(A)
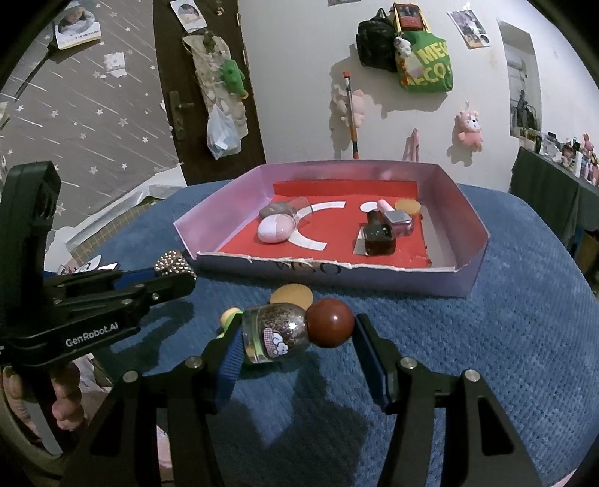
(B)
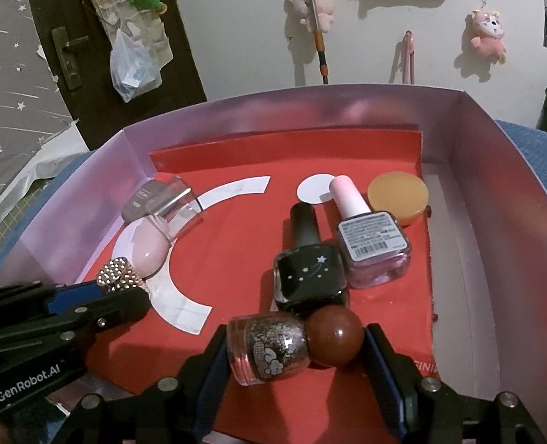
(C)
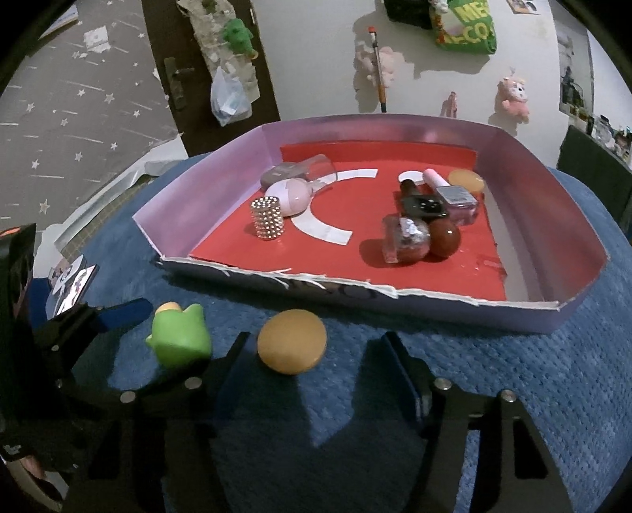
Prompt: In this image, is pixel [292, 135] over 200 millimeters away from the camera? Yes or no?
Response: yes

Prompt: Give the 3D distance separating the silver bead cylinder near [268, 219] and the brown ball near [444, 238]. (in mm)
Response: 134

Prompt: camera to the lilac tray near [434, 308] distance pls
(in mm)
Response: 106

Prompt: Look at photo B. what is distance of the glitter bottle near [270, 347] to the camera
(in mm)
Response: 98

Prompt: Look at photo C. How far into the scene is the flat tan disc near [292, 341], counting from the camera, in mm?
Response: 121

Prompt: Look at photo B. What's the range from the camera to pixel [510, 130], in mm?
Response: 233

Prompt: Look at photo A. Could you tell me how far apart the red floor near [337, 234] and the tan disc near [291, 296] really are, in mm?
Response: 128

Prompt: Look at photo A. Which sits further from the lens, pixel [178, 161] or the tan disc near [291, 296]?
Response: pixel [178, 161]

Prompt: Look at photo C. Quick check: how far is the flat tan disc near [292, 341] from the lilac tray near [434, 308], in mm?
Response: 73

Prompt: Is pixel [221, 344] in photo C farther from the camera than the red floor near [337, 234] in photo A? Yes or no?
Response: no

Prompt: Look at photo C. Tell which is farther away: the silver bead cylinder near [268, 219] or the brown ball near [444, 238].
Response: silver bead cylinder

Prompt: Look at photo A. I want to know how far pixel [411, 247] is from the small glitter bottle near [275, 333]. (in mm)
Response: 205

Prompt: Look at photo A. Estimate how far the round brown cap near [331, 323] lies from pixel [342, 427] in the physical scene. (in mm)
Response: 79

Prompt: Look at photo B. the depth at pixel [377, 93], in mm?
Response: 178

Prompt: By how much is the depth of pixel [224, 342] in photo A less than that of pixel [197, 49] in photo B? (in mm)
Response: 1170

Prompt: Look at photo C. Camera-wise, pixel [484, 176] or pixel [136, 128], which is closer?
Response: pixel [484, 176]

